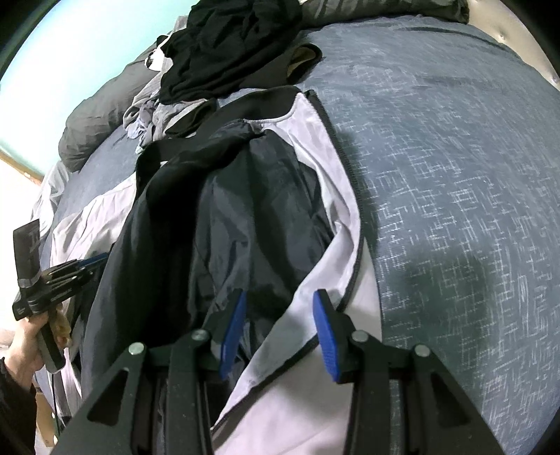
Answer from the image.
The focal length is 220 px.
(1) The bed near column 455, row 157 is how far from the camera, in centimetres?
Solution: The bed near column 455, row 157 sits about 12.9 centimetres away.
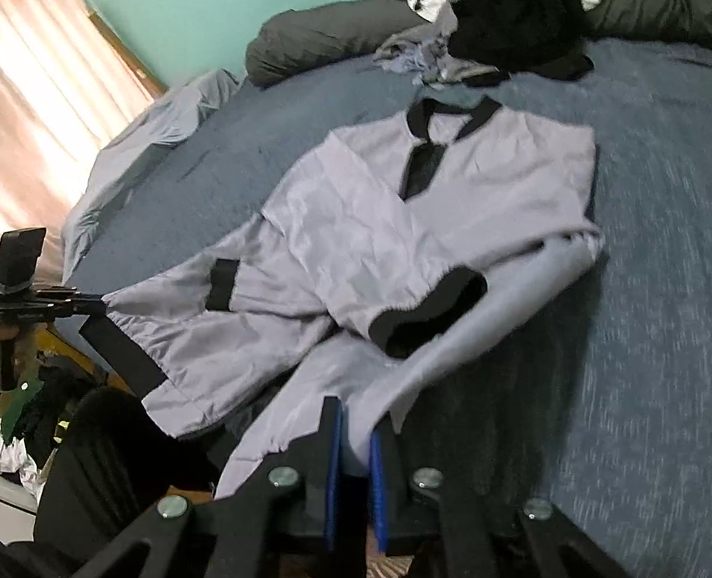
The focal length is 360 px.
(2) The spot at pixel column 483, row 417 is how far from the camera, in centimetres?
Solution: The spot at pixel column 483, row 417 sits about 25.4 centimetres away.
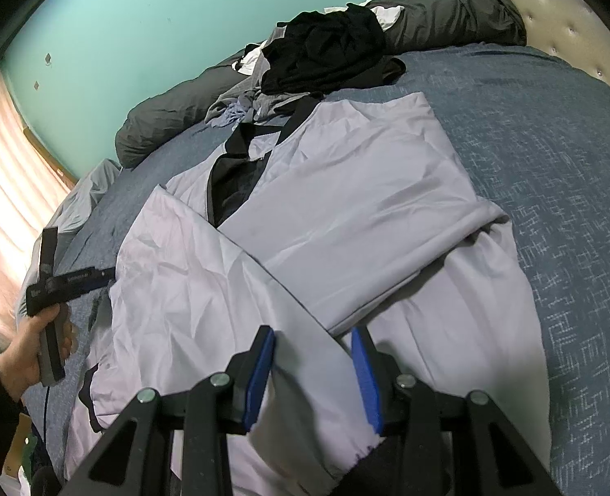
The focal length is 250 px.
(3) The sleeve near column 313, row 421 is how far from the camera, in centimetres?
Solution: The sleeve near column 313, row 421 sits about 10.1 centimetres away.
